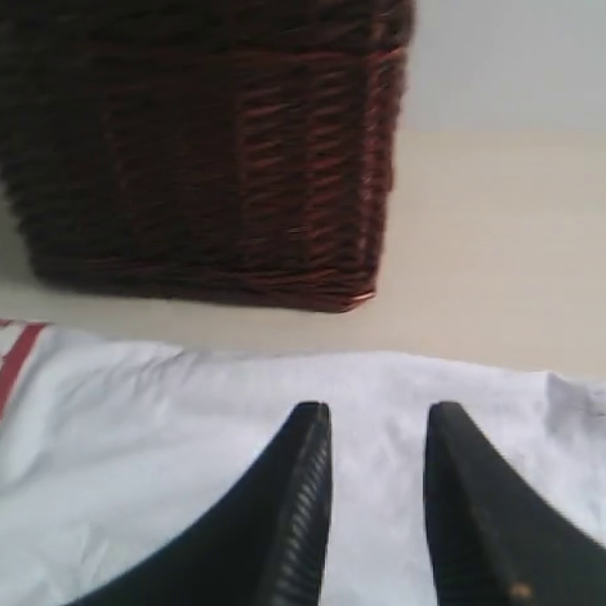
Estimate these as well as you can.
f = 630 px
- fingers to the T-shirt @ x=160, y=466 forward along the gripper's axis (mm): 230
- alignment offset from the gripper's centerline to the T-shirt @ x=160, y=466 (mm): 130 left, 180 down
